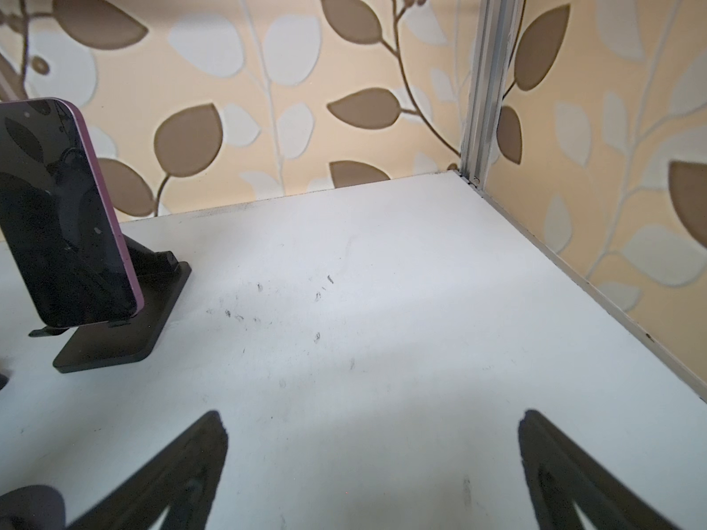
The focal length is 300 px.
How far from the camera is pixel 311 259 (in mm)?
332

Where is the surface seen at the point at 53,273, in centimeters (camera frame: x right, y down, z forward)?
(-21.6, 0.5, 23.1)

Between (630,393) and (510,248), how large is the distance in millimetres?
159

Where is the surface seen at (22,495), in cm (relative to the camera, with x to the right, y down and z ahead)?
(-19.2, 12.5, 19.1)

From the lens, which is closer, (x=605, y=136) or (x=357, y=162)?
(x=605, y=136)

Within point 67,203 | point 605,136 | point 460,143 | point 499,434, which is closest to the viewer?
point 499,434

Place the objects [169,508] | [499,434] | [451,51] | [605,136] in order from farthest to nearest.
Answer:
[451,51]
[605,136]
[499,434]
[169,508]

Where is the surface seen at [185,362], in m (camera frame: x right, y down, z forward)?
(-0.132, 0.073, 0.249)

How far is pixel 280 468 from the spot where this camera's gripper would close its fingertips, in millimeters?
119

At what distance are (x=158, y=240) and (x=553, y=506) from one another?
17.44 inches

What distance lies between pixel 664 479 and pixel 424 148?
1.466ft

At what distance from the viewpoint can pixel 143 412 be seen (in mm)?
221

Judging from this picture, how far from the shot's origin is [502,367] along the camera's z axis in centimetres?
21.3

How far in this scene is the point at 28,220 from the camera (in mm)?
221

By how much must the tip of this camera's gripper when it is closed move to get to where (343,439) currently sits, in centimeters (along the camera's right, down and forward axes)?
(-1.1, 5.4, 9.5)

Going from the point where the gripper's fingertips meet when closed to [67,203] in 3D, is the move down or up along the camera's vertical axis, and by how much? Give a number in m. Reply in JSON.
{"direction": "up", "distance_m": 0.088}

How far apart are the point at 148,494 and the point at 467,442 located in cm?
17.0

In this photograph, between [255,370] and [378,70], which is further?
[378,70]

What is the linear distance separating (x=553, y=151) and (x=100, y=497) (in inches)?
19.86

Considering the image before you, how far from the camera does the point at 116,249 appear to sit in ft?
0.748

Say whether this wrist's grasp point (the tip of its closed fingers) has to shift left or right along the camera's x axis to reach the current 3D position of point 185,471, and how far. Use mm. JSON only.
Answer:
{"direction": "left", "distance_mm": 48}

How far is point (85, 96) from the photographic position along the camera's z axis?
382 mm

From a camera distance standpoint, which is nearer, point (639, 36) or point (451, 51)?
point (639, 36)

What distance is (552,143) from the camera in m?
0.354

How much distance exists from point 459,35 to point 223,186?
15.81 inches

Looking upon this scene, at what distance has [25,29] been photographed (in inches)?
13.43

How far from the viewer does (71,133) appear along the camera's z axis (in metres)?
0.207
